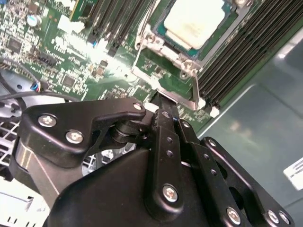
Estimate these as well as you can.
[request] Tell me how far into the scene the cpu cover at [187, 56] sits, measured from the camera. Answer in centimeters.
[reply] 18.5 centimeters
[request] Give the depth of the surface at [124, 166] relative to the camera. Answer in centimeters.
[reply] 7.2 centimeters
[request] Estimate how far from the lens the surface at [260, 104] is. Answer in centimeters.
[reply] 17.8 centimeters
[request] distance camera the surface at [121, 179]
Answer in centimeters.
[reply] 6.6 centimeters
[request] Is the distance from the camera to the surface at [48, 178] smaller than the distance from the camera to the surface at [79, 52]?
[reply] Yes
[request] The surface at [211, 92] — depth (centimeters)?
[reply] 20.6 centimeters
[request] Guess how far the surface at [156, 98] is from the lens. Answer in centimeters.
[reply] 16.0 centimeters
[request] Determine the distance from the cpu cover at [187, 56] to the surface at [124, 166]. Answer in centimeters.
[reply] 14.3 centimeters
